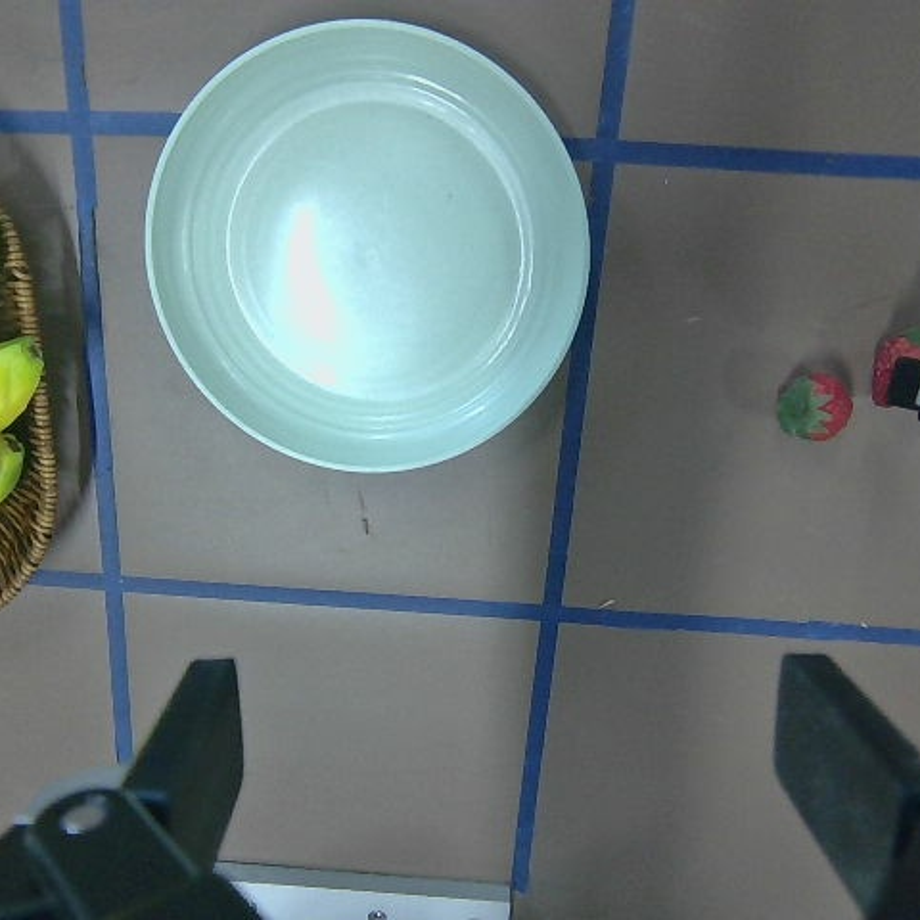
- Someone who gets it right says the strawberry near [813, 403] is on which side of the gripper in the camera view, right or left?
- right
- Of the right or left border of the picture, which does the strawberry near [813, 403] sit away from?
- left
